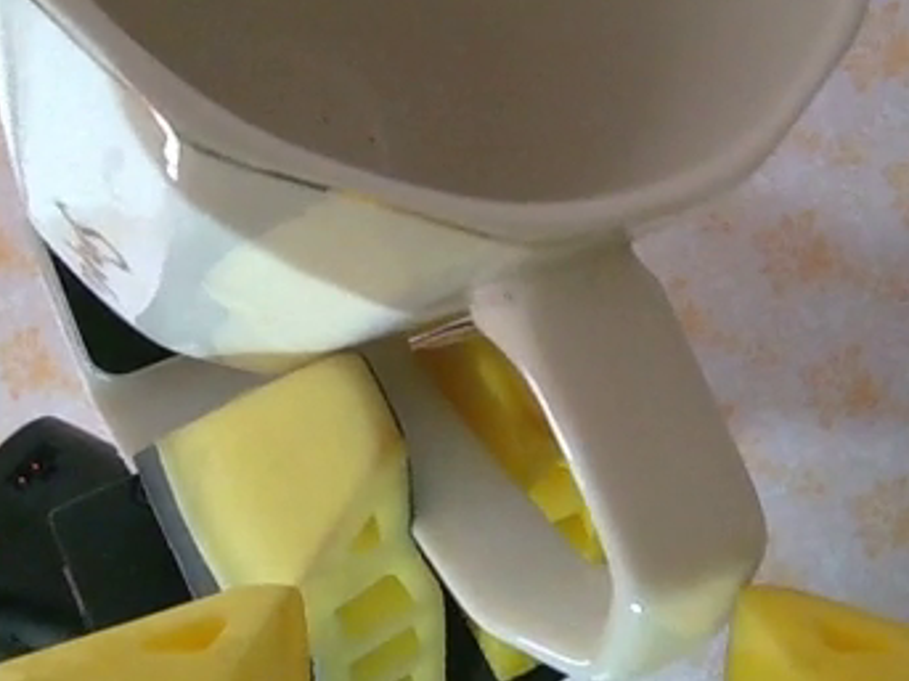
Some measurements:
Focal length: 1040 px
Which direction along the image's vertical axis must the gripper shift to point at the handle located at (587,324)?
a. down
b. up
b
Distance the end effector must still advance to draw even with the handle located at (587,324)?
0.7 centimeters
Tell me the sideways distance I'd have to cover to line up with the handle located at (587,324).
0.6 centimeters right
